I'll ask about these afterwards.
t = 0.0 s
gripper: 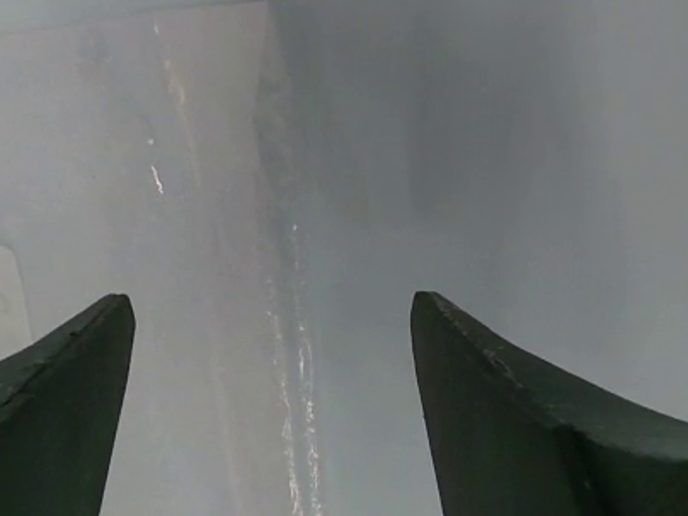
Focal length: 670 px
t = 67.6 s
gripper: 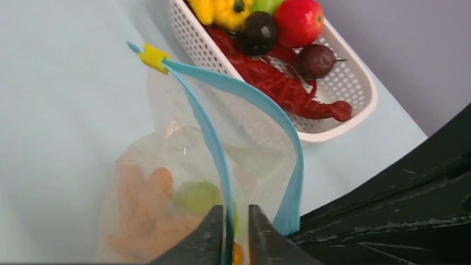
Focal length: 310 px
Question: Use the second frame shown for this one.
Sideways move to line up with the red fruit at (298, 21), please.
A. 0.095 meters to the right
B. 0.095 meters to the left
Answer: A

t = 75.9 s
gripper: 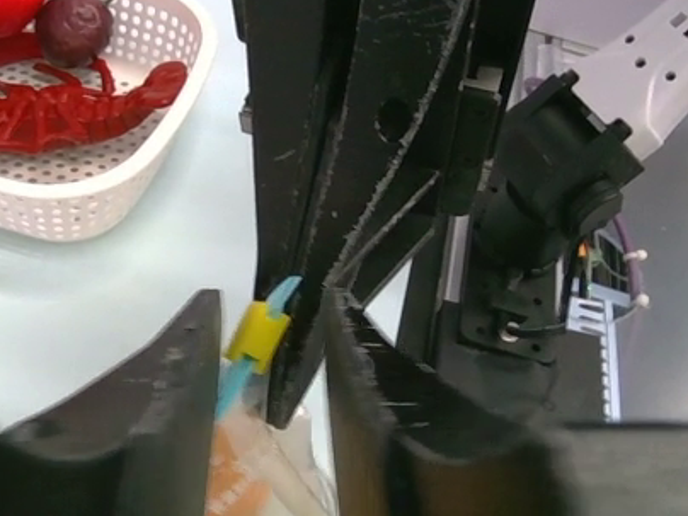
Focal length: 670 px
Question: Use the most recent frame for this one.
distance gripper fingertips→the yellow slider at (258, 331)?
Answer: 0.006 meters

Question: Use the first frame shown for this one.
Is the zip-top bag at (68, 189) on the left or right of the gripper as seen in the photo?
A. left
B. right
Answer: A

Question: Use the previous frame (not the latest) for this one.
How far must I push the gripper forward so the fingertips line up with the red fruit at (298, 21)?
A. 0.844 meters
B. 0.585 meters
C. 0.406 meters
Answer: C

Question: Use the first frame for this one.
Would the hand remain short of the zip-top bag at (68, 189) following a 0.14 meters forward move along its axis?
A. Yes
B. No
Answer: B

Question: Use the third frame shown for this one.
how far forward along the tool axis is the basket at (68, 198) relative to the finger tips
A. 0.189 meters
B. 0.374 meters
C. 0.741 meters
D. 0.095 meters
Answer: A

